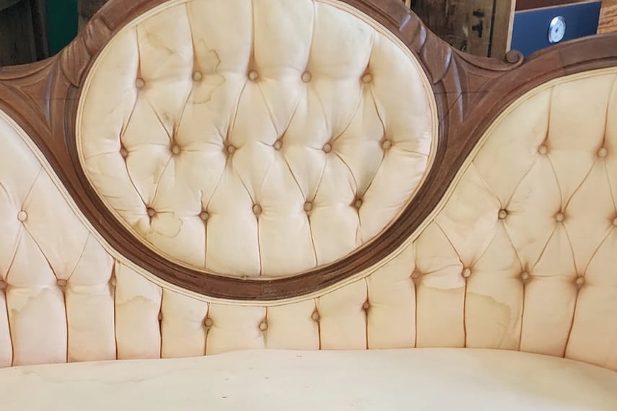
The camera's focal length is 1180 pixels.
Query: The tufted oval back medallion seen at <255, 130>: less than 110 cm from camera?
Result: No.
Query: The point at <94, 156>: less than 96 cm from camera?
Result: No.
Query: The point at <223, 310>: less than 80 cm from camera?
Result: No.
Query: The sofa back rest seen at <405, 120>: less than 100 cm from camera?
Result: No.
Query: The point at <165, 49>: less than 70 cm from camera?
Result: No.
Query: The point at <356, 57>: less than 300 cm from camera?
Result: Yes.
